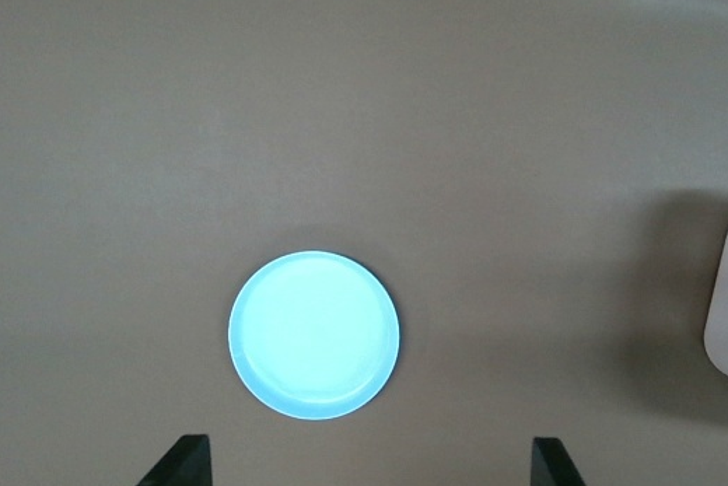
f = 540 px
(1) Planning a pinch grasp: is the blue plate at pixel (314, 335) narrower than the 10 cm finger gap? Answer in JSON.
Solution: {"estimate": false}
